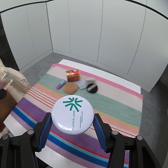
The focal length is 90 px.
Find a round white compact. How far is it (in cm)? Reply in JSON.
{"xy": [72, 114], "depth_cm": 9.9}
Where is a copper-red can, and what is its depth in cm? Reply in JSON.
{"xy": [72, 75], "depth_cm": 42.0}
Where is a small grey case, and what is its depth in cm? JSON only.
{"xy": [90, 80], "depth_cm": 41.4}
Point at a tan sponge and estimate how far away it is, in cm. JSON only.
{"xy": [70, 88], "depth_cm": 41.2}
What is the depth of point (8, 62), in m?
0.965
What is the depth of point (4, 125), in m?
0.349
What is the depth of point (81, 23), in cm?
89.7
